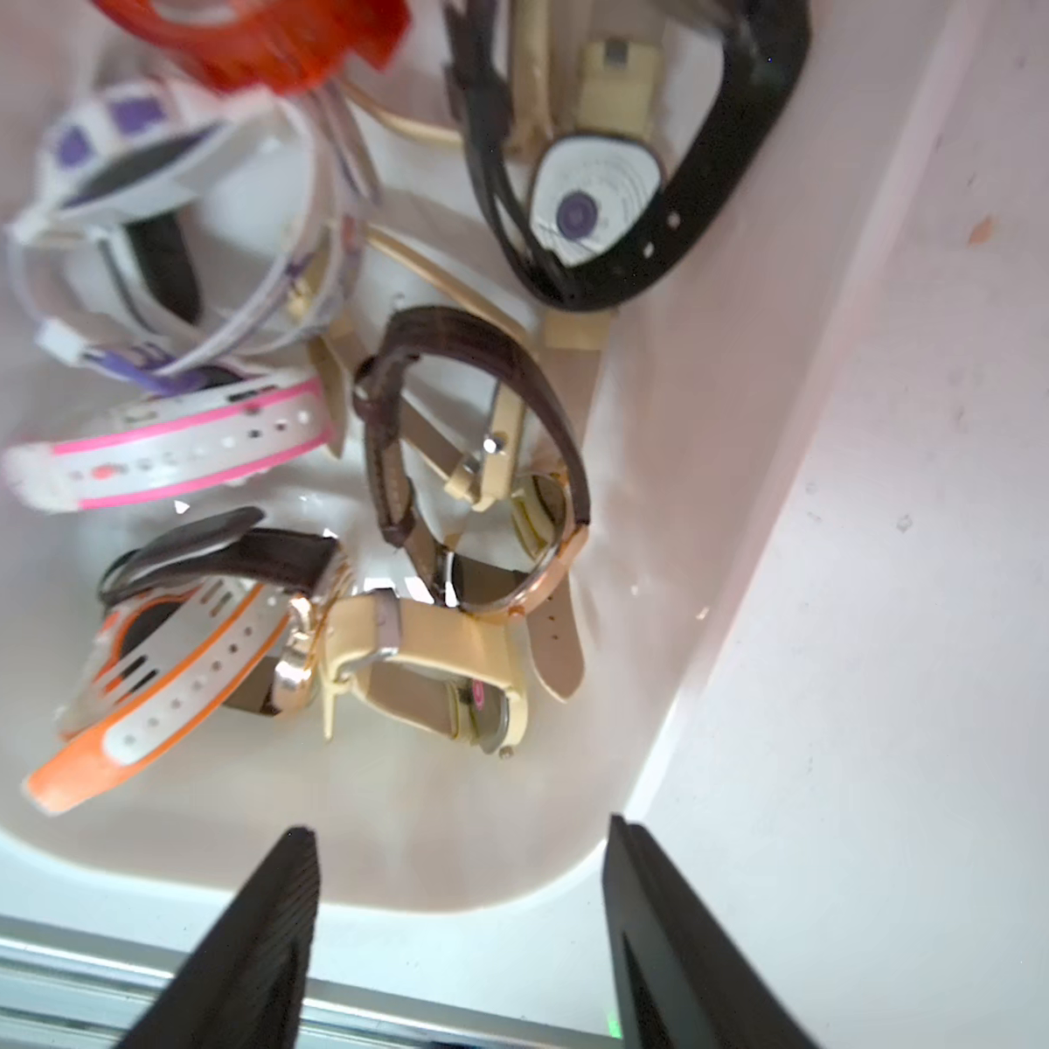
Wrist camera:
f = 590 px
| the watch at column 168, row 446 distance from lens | 11.7 centimetres |
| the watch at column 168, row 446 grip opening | 2.0 centimetres |
